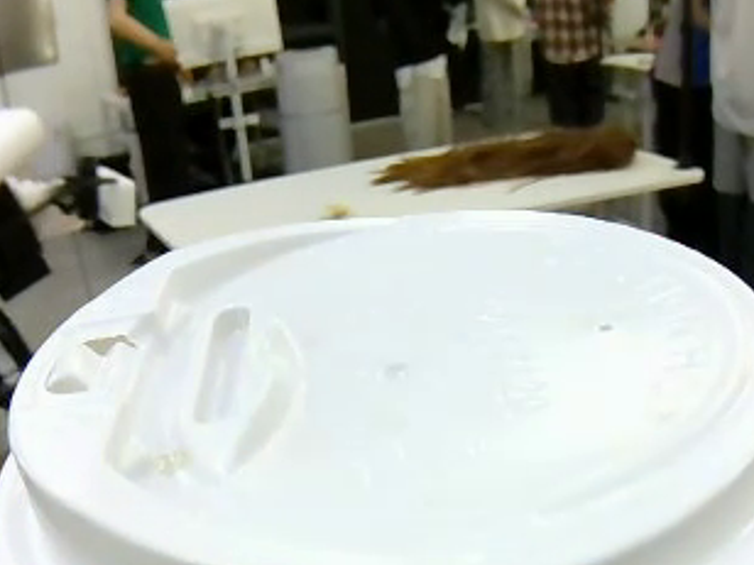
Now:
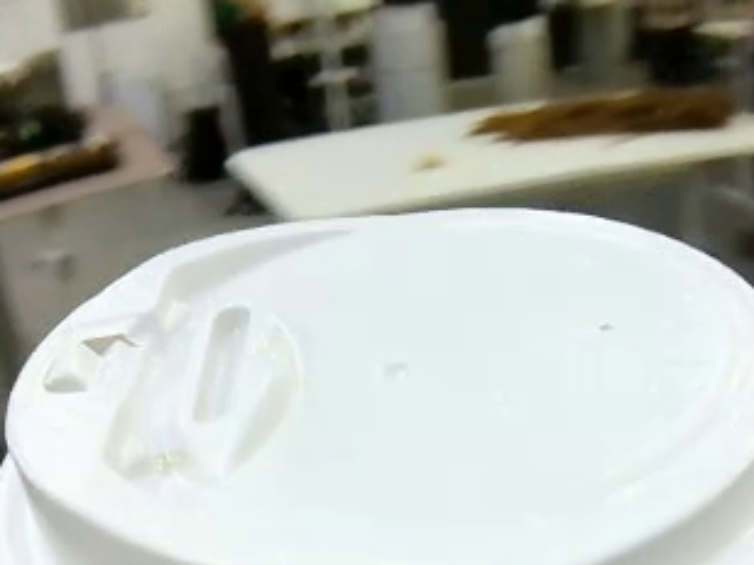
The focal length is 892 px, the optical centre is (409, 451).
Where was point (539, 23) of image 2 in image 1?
[441, 62]
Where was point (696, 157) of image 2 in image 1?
[598, 197]
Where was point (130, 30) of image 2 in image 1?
[38, 77]
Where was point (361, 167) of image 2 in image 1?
[268, 218]
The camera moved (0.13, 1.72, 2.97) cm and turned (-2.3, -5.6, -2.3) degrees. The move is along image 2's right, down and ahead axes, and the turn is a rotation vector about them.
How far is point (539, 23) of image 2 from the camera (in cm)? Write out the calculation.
Match in image 1: (441, 62)
Lens distortion: too large to triangulate
Depth by eye ≈ 400.1 cm
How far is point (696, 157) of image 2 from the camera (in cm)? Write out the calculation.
Match in image 1: (598, 197)
Lens distortion: too large to triangulate
Depth by eye ≈ 169.3 cm
